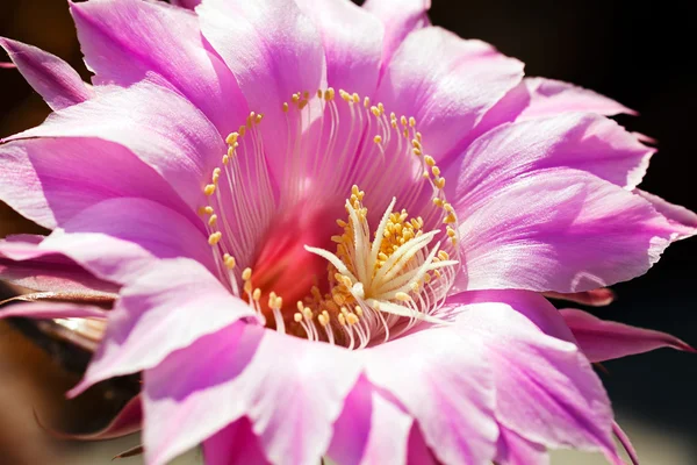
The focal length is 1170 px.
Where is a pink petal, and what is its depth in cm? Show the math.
Pixel: (145, 131)
Opposite edges: (55, 113), (220, 155)
Span in the image = √((220 - 55)² + (155 - 113)²) = 170 px
Real span ≈ 2.2 cm
Depth = focal length × real span / span in the image = 1170 × 2.2 / 170 = 15.1 cm
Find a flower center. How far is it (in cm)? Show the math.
Pixel: (302, 237)
Opposite edges: (232, 133), (437, 321)
Span in the image = √((437 - 232)² + (321 - 133)²) = 278 px
Real span ≈ 4.1 cm
Depth = focal length × real span / span in the image = 1170 × 4.1 / 278 = 17.3 cm
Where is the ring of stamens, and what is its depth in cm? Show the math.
Pixel: (361, 255)
Opposite edges: (231, 134), (438, 320)
Span in the image = √((438 - 231)² + (320 - 134)²) = 278 px
Real span ≈ 4.1 cm
Depth = focal length × real span / span in the image = 1170 × 4.1 / 278 = 17.3 cm
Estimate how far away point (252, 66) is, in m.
0.159
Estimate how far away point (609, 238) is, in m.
0.158
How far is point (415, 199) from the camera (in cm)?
17.8
